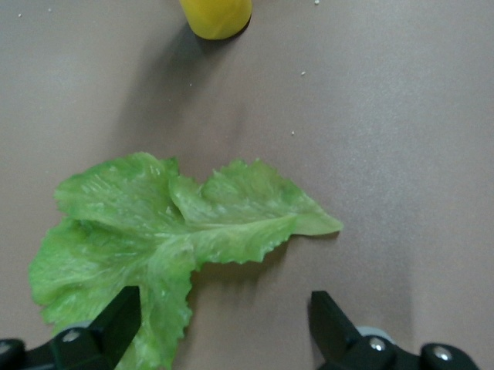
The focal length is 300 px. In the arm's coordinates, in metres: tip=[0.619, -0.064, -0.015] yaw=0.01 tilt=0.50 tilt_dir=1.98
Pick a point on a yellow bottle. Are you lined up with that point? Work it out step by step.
Yellow bottle: pixel (214, 19)
Going straight down, the gripper lands at: (229, 294)
Gap right in the image ≈ -0.002 m
Gap up in the image ≈ 0.170 m
Image right, in the arm's axes = (cos(yaw), sin(yaw)) = (cos(0.01), sin(0.01)) = (1.000, 0.010)
Image up, in the arm's axes = (-sin(yaw), cos(yaw)) = (-0.010, 1.000)
Move = gap right × image right + gap up × image up = -0.002 × (1.000, 0.010) + 0.170 × (-0.010, 1.000) = (-0.004, 0.170) m
Goal = tip + move = (0.619, -0.064) + (-0.004, 0.170) = (0.615, 0.106) m
Distance to move = √((-0.004)² + 0.170²) = 0.170 m
Lined up (within 0.02 m)? 0.170 ≥ 0.02, so no
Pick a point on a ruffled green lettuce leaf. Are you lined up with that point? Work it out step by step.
Ruffled green lettuce leaf: pixel (141, 225)
Going straight down, the gripper lands at: (229, 294)
Gap right in the image ≈ -0.041 m
Gap up in the image ≈ 0.035 m
Image right, in the arm's axes = (cos(yaw), sin(yaw)) = (cos(0.01), sin(0.01)) = (1.000, 0.010)
Image up, in the arm's axes = (-sin(yaw), cos(yaw)) = (-0.010, 1.000)
Move = gap right × image right + gap up × image up = -0.041 × (1.000, 0.010) + 0.035 × (-0.010, 1.000) = (-0.041, 0.035) m
Goal = tip + move = (0.619, -0.064) + (-0.041, 0.035) = (0.578, -0.029) m
Distance to move = √((-0.041)² + 0.035²) = 0.054 m
Lined up (within 0.02 m)? 0.054 ≥ 0.02, so no
